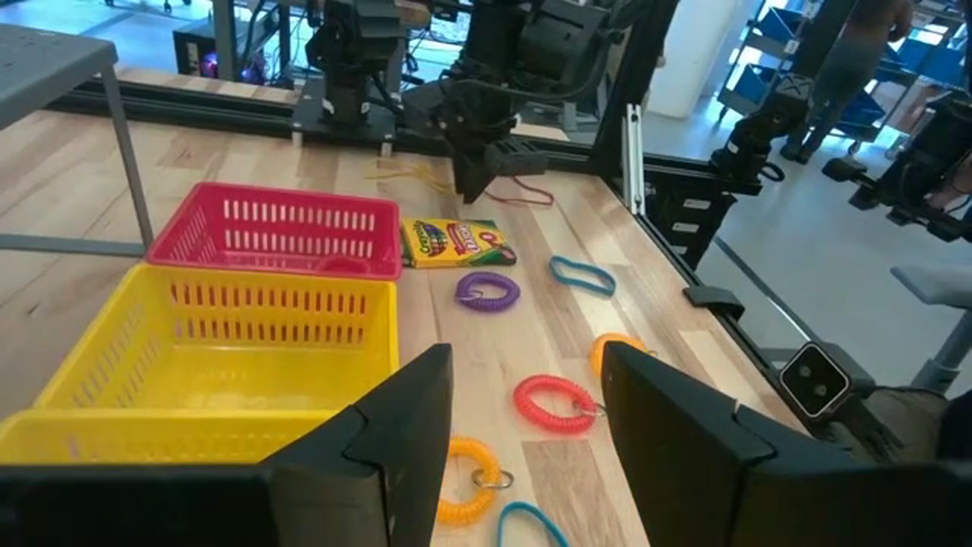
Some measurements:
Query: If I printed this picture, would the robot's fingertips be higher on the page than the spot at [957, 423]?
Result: Yes.
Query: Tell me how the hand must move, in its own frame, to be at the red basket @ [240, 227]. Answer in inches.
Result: 8.3 left; 1.6 down; 11.3 forward
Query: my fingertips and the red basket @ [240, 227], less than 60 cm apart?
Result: Yes.
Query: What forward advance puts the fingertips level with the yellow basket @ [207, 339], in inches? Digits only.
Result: 7.3
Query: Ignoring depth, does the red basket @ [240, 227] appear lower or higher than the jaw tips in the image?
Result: Higher.
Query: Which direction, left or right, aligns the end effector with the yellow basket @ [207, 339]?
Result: left
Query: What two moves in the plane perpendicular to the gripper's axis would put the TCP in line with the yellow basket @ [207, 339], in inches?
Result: 7.6 left; 3.5 down
